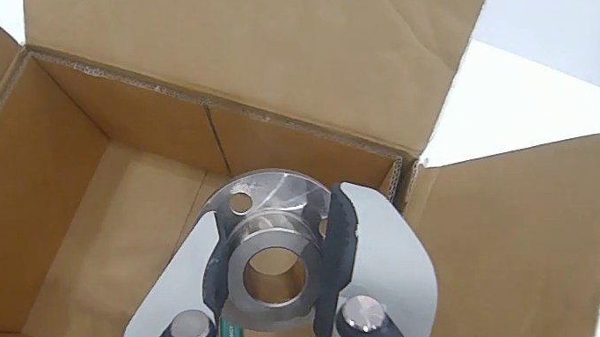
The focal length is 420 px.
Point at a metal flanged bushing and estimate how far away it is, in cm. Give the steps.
Pixel: (267, 214)
Opposite edges: (251, 329), (271, 169)
Size in pixels = √((271 − 251)² + (329 − 169)²) = 161 px
True size ≈ 5.1 cm
Depth = focal length × true size ÷ size in pixels = 420 × 5.1 ÷ 161 = 13.3 cm
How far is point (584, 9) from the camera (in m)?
1.196
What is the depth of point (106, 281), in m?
0.427
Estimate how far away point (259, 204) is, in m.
0.123
